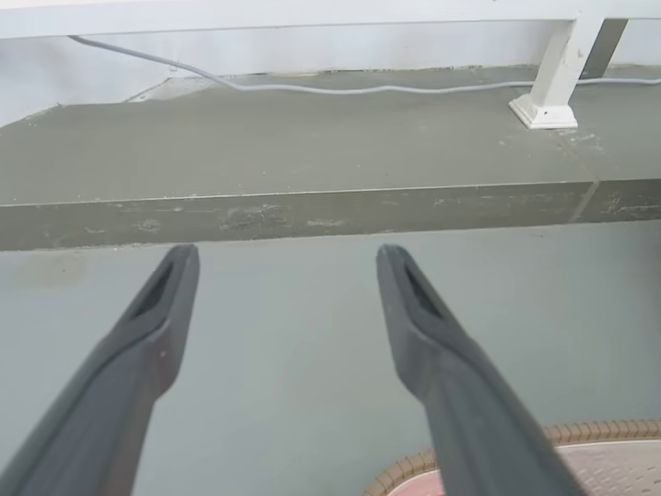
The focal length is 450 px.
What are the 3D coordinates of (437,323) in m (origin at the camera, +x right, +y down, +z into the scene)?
(0.020, 0.014, 0.088)

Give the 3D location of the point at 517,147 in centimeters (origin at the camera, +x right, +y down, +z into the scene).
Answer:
(25.3, -13.8, 64.5)

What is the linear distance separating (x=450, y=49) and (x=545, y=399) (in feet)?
2.062

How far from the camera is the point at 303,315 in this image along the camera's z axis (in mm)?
516

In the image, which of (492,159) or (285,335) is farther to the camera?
(492,159)

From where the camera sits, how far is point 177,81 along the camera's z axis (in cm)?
73.6

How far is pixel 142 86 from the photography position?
717 mm

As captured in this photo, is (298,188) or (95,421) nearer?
(95,421)

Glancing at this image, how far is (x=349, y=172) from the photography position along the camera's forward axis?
58.2 cm

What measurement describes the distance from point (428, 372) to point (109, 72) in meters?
0.765

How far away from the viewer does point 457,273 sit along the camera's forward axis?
0.575m

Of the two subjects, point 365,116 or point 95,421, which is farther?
point 365,116

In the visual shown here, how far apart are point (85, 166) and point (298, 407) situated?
413 millimetres

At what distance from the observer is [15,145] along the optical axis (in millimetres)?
586

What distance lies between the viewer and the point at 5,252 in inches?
21.42

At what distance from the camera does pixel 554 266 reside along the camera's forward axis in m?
0.592

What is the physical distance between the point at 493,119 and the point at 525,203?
6.31 inches
